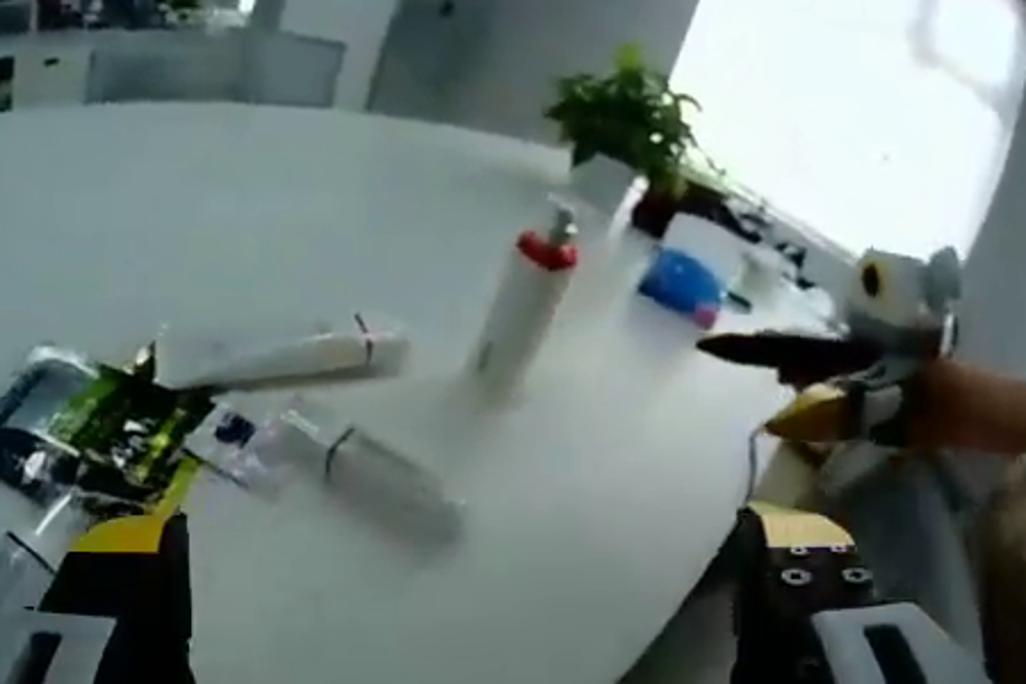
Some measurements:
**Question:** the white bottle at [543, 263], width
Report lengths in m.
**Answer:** 0.042 m.

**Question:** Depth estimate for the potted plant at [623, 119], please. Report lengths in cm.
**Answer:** 91.9 cm.

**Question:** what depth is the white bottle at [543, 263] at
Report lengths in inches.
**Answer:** 12.5 in.

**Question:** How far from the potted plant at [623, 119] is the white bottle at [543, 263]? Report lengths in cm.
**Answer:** 77.1 cm.

